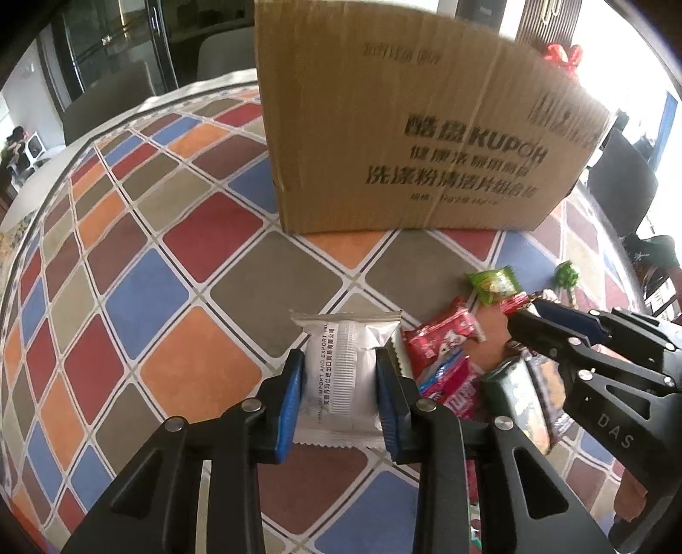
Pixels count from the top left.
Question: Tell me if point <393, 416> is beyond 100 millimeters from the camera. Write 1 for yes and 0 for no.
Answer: 0

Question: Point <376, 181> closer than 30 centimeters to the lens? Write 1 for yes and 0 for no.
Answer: 1

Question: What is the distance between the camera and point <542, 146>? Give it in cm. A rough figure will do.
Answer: 11 centimeters

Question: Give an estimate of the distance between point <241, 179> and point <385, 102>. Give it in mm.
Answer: 158 millimeters

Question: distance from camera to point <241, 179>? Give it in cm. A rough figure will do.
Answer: 21 centimeters

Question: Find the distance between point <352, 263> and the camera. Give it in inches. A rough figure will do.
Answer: 7 inches

